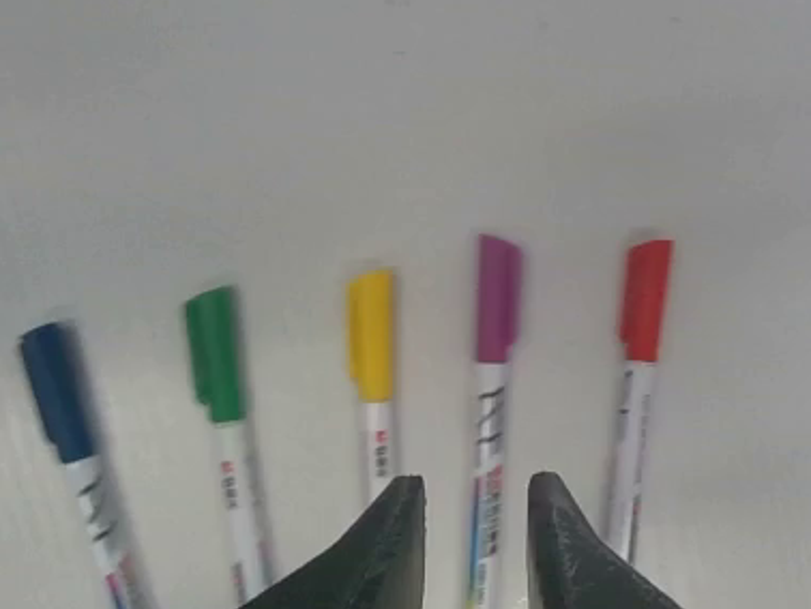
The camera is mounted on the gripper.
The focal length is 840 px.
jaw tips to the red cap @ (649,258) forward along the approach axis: 13.0 centimeters
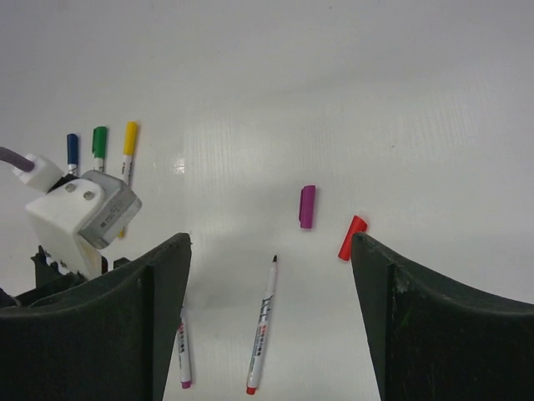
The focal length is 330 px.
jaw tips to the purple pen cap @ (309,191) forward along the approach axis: 12.6 centimeters
